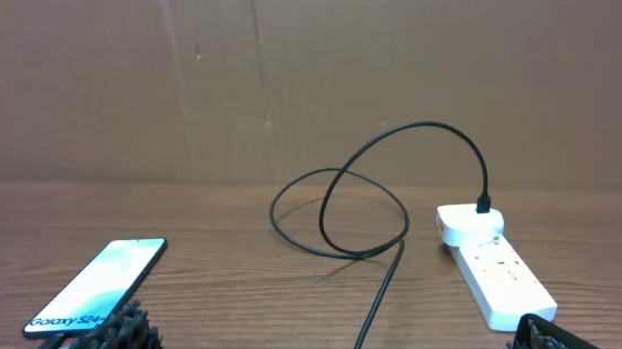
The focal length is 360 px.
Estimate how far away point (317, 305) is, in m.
0.37
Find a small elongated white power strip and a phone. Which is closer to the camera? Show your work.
Small elongated white power strip: at (511, 295), depth ≈ 33.5 cm
Phone: at (102, 287), depth ≈ 38.4 cm
Depths: 33.5 < 38.4
Answer: small elongated white power strip
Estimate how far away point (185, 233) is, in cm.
49.9
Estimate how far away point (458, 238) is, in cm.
40.2
